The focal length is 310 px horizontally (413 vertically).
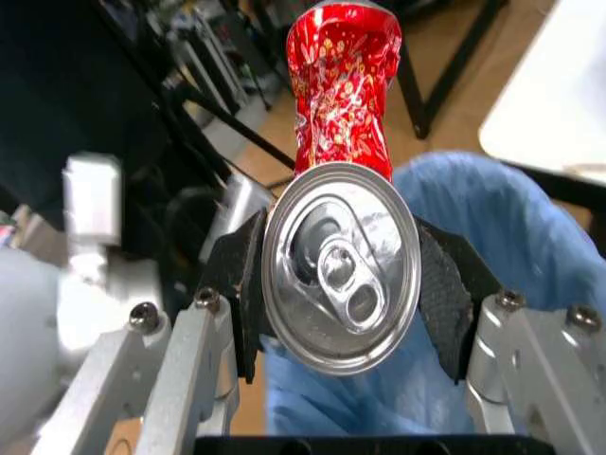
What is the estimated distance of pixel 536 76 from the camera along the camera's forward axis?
30.2 centimetres

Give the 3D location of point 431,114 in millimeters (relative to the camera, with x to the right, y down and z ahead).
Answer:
(615, -399, 1446)

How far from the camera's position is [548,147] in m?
0.26

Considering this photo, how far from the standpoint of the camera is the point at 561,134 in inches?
10.29

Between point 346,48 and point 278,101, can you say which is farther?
point 278,101

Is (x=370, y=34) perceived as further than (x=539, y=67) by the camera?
No

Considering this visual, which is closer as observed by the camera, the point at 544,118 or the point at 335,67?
the point at 335,67

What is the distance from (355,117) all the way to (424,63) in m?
1.83

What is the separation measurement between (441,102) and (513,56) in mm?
324

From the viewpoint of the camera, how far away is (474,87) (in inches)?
55.89

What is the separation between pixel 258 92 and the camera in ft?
8.69

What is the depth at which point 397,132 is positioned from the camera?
157.7cm

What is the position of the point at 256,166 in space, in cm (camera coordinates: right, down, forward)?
(-31.9, -32.3, 217.5)

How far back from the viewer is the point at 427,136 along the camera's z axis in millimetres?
1444

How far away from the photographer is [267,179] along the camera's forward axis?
1989 mm

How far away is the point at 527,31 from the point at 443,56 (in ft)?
1.21

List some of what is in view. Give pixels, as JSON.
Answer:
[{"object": "can", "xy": [343, 228]}, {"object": "bin", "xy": [492, 246]}]

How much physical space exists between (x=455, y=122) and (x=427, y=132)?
122 millimetres
